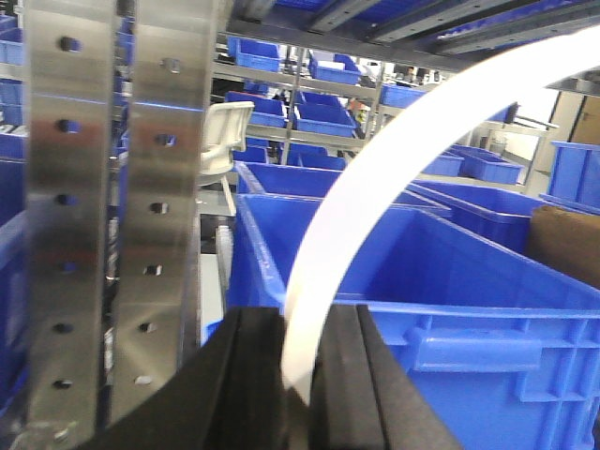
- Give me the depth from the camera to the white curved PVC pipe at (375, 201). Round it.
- 10 cm
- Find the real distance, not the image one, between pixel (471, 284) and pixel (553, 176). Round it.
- 94 cm
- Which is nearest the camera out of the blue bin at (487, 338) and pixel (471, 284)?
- The blue bin at (487, 338)
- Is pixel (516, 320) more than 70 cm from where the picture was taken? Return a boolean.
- False
